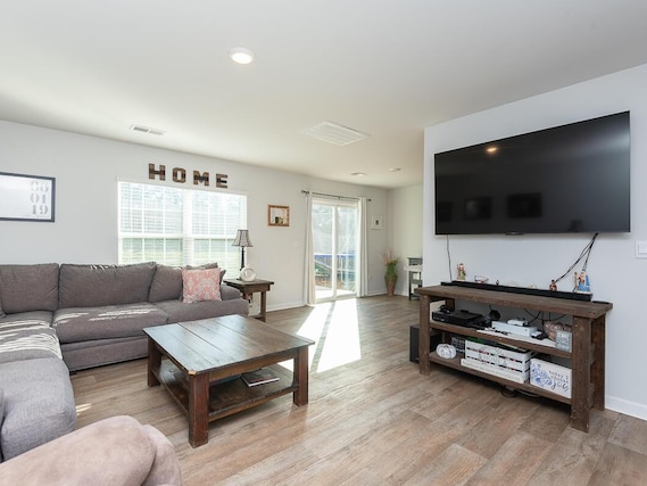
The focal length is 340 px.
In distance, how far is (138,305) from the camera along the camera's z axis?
357cm

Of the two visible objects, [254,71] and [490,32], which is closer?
[490,32]

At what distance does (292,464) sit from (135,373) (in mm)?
1862

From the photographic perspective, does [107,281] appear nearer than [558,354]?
No

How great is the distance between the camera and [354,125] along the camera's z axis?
344cm

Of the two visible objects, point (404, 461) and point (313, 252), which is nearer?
point (404, 461)

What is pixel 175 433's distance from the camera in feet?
6.64

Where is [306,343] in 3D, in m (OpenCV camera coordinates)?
(-0.12, 0.69, 2.34)

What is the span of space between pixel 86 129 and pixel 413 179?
497 cm

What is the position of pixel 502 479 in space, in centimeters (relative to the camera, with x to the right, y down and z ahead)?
(88, 116, 166)

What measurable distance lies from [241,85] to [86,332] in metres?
2.47

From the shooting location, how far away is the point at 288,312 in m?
5.38

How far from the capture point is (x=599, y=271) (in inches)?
95.4

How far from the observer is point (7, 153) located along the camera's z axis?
344 centimetres

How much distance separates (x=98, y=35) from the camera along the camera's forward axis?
1.97 metres

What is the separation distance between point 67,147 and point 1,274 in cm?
151

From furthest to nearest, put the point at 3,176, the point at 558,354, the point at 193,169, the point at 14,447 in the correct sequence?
1. the point at 193,169
2. the point at 3,176
3. the point at 558,354
4. the point at 14,447

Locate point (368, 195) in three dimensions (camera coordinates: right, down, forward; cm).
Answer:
(96, -100, 706)

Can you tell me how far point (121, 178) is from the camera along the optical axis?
4.09 m

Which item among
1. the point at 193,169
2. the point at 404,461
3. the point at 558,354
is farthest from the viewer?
the point at 193,169

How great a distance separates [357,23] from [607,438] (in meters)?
2.81

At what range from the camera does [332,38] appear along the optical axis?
6.49 ft

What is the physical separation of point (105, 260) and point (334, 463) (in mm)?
3618
